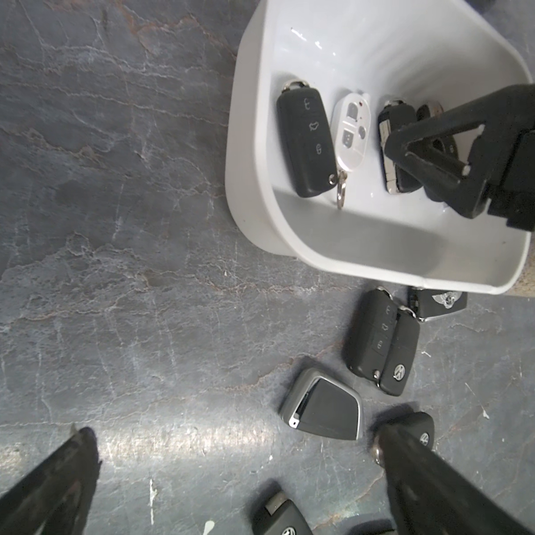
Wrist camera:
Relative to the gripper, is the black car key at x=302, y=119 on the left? no
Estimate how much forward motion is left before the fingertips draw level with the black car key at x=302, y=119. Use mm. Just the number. 148
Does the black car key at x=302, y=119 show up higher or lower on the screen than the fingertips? higher
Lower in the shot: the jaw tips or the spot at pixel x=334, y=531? the spot at pixel x=334, y=531
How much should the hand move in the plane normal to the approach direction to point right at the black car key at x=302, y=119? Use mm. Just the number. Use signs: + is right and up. (41, 82)
